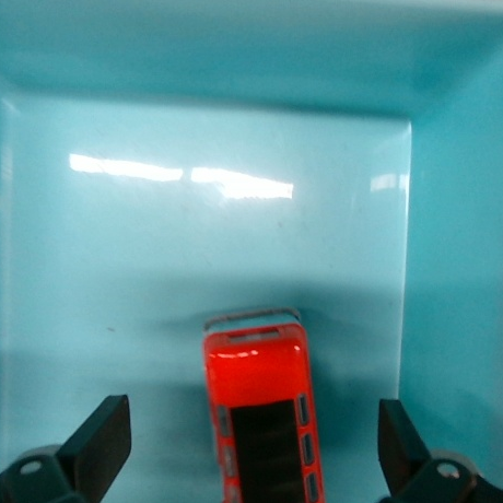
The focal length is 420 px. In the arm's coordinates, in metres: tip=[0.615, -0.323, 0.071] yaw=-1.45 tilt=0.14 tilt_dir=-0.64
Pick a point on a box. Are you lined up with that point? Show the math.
Box: at (469, 254)
Spot straight below the gripper: (256, 394)
Gap right in the picture ~ 0.088 m
Gap up in the picture ~ 0.059 m
Picture right, in the arm's axes = (cos(yaw), sin(yaw)) = (cos(-1.45), sin(-1.45)) = (0.121, -0.993)
Picture up, in the arm's axes = (-sin(yaw), cos(yaw)) = (0.993, 0.121)
Move = gap right * picture right + gap up * picture up = 0.088 * (0.121, -0.993) + 0.059 * (0.993, 0.121) = (0.069, -0.080) m
New position = tip + move = (0.615, -0.323) + (0.069, -0.080) = (0.684, -0.403) m
Length of the move = sqrt(0.069**2 + (-0.080)**2) = 0.106 m
Lined up (within 0.02 m)? 0.106 >= 0.02, so no
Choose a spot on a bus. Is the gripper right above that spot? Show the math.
Bus: at (261, 423)
Spot straight below the gripper: (256, 394)
Gap right in the picture ~ 0.001 m
Gap up in the picture ~ -0.013 m
Picture right, in the arm's axes = (cos(yaw), sin(yaw)) = (cos(-1.45), sin(-1.45)) = (0.121, -0.993)
Picture up, in the arm's axes = (-sin(yaw), cos(yaw)) = (0.993, 0.121)
Move = gap right * picture right + gap up * picture up = 0.001 * (0.121, -0.993) + (-0.013) * (0.993, 0.121) = (-0.013, -0.003) m
New position = tip + move = (0.615, -0.323) + (-0.013, -0.003) = (0.602, -0.326) m
Length of the move = sqrt((-0.013)**2 + (-0.003)**2) = 0.013 m
Lined up (within 0.02 m)? 0.013 < 0.02, so yes
